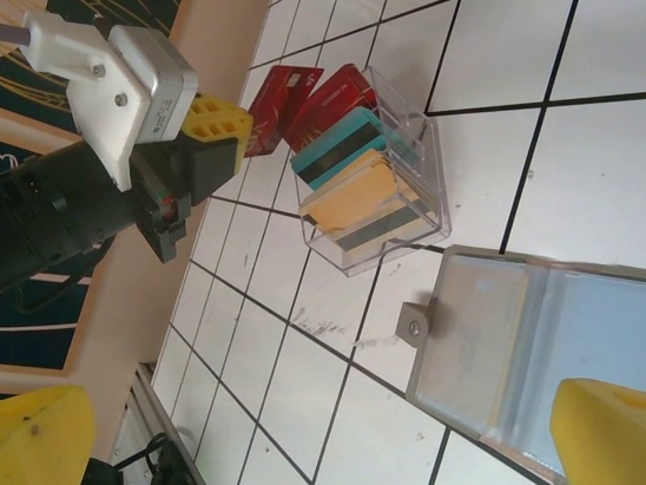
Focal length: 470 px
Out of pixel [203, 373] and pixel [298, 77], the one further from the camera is pixel [203, 373].
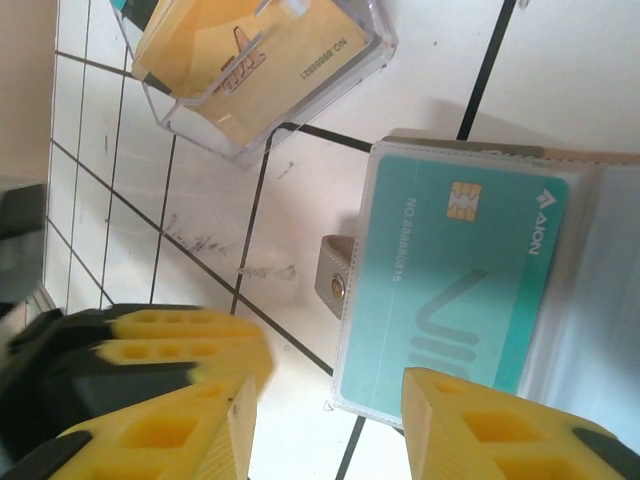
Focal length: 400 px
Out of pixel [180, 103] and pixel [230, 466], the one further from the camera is pixel [180, 103].
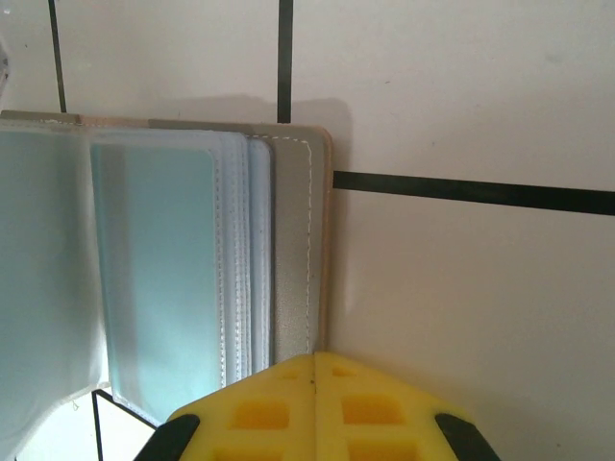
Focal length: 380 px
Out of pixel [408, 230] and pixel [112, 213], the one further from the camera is pixel [112, 213].
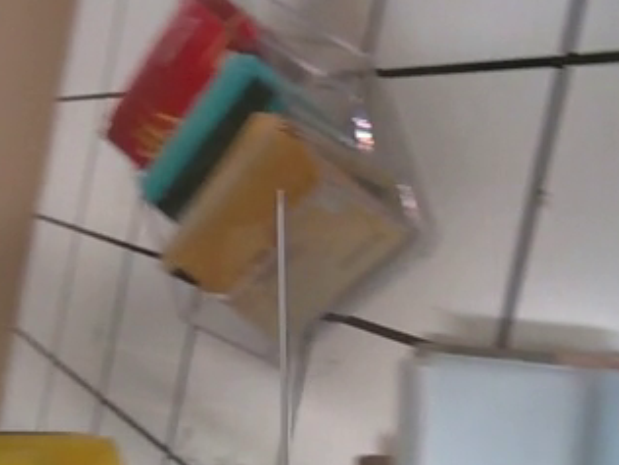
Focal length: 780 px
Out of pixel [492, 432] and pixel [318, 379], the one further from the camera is pixel [318, 379].
